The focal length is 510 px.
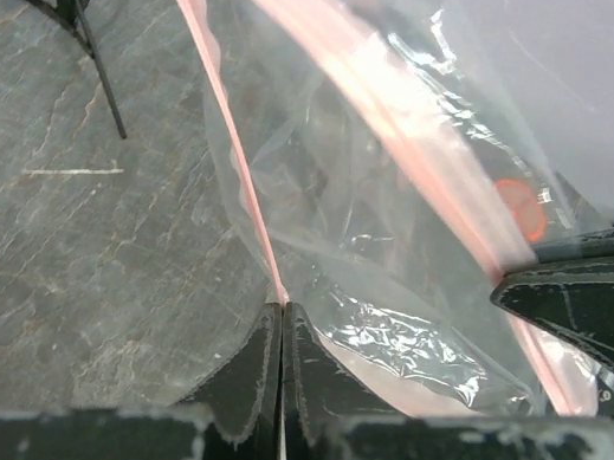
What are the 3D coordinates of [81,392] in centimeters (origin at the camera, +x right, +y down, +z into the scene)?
(-14.9, 10.7, 32.6)

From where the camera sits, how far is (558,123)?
1.855 feet

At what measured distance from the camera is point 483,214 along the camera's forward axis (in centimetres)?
14.1

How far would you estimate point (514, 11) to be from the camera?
0.52 m

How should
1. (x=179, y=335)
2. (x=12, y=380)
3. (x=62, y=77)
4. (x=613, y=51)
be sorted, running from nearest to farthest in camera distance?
(x=12, y=380), (x=179, y=335), (x=62, y=77), (x=613, y=51)

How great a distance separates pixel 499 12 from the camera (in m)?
0.53

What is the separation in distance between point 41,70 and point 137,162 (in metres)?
0.10

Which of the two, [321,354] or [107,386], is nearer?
[321,354]

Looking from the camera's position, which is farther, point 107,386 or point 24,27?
point 24,27

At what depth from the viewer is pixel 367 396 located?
0.269 ft

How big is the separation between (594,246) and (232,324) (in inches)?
11.09

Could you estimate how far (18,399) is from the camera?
31.2 centimetres

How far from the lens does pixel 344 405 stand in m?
0.08

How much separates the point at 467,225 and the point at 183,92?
0.34 metres

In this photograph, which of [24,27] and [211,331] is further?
[24,27]

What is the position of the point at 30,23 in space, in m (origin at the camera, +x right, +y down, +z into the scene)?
(-0.220, -0.164, 0.403)

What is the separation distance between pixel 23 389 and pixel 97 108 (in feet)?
0.70

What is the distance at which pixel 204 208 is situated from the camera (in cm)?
40.0

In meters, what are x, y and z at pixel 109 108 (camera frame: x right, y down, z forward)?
(-0.156, -0.096, 0.402)

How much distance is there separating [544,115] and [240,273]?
389 mm

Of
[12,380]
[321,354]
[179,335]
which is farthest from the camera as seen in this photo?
[179,335]

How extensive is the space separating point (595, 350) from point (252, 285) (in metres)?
0.28

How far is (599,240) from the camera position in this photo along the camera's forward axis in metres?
0.14
